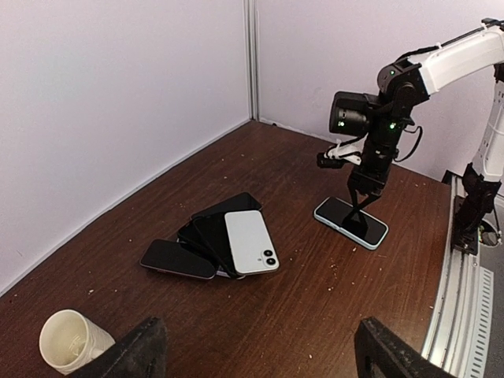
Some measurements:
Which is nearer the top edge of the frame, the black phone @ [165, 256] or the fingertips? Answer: The black phone @ [165, 256].
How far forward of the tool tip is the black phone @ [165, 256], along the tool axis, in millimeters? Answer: Around 304 millimeters.
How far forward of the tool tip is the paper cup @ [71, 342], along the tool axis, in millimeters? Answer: Around 111 millimeters.
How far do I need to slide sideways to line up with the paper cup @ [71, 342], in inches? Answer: Left: 11.5 inches.
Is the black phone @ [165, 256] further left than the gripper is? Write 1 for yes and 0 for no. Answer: 1
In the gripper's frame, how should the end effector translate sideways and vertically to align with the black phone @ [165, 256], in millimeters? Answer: Left: 173 millimeters / down: 196 millimeters.
